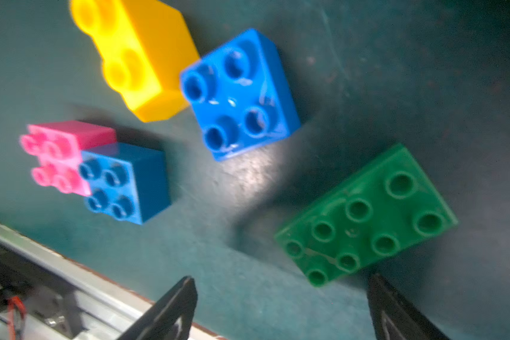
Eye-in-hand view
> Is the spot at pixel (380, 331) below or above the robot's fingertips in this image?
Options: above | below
below
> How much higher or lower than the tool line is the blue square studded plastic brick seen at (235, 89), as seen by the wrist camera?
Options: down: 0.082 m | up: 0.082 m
up: 0.082 m
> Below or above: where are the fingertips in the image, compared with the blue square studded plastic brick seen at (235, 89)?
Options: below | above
below
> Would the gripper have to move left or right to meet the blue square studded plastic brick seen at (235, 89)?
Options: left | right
left
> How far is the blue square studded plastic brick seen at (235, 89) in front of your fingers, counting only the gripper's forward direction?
0.008 m.
